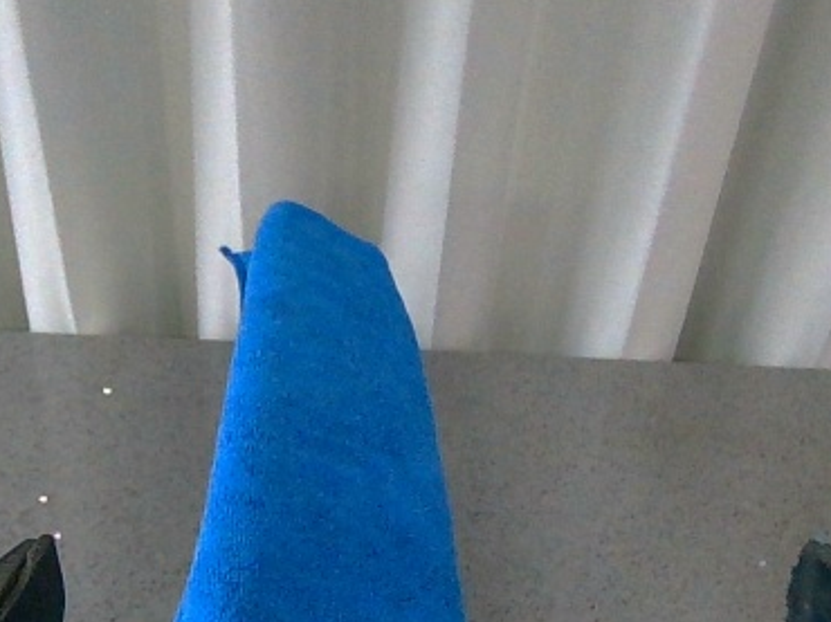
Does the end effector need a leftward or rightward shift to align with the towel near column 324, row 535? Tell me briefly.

It's left for the towel near column 324, row 535.

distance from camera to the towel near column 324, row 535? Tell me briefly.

Estimated at 31.4 centimeters.

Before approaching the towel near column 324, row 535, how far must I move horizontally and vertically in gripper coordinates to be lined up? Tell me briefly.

The gripper should go 1.2 centimeters left and 13.2 centimeters down.

